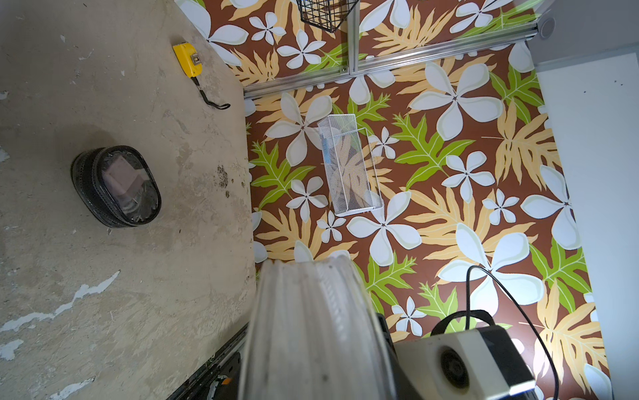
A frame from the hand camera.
Query: I need to know which is nearer the camera, pixel [206, 320] or pixel [263, 53].
Result: Pixel [206, 320], by the look of it.
Query: I need to know which is nearer the camera, pixel [141, 214] or pixel [279, 238].
Result: Pixel [141, 214], by the look of it.
Query: I need to know which is nearer the camera, pixel [580, 271] or pixel [89, 28].
Result: Pixel [89, 28], by the look of it.
